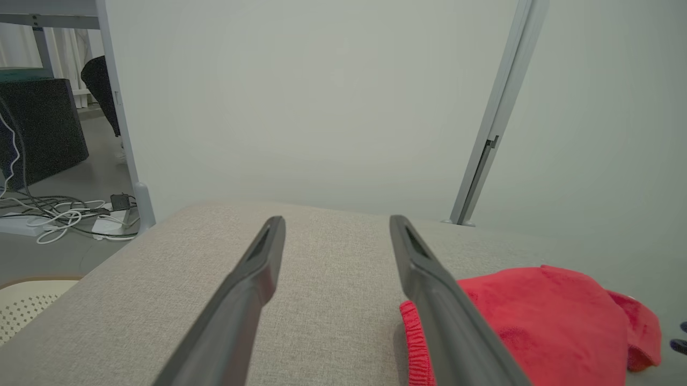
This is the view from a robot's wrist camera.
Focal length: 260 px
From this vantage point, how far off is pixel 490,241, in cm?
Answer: I'd say 44.4cm.
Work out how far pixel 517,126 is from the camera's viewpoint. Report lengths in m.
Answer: Somewhere near 0.677m.
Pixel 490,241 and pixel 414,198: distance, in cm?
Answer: The distance is about 34.2cm.
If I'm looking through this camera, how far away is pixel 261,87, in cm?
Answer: I'd estimate 66.5cm.
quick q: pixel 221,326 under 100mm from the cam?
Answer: yes
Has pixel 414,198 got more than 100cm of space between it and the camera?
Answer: no
